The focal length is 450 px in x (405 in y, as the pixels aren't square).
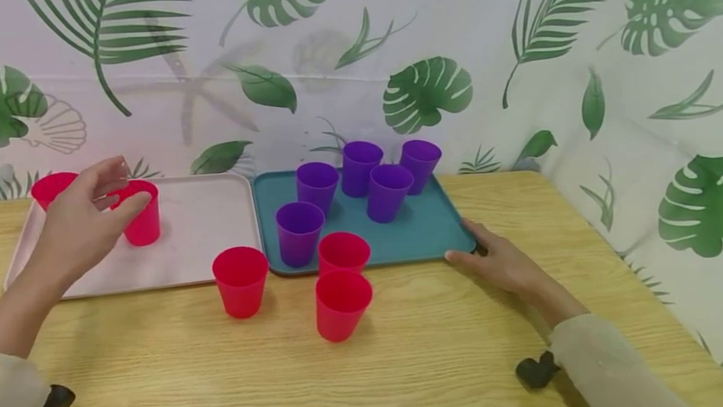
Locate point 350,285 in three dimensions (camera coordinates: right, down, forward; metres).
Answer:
(-0.012, 0.097, 0.483)

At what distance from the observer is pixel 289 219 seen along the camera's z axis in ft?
1.819

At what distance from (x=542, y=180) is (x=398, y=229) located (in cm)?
31.7

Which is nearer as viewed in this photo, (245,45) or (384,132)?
(245,45)

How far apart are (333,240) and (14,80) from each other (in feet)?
1.425

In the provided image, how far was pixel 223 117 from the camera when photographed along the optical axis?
23.98 inches

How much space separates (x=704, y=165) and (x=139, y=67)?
0.711m

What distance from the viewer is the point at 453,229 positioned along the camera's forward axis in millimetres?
702

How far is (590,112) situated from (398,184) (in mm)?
334

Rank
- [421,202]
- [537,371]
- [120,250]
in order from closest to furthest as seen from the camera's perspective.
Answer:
[537,371]
[120,250]
[421,202]

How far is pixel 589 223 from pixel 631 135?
164mm

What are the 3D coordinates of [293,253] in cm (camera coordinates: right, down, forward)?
(-8.9, 7.1, 57.7)

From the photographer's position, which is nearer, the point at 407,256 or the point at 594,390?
the point at 594,390

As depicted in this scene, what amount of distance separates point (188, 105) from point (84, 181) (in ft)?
0.729

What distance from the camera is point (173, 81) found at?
0.554m

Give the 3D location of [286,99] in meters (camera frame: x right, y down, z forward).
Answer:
(-0.106, -0.162, 0.619)

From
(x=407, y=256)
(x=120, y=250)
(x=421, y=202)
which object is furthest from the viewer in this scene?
(x=421, y=202)

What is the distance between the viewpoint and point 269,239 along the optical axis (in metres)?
0.611

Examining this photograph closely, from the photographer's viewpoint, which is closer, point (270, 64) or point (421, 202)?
point (270, 64)

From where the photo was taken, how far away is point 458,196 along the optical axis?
0.758 meters

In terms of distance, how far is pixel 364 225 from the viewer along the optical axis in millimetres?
683

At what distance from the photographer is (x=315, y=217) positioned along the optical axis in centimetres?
55.6

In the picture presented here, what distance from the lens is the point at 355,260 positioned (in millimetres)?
507
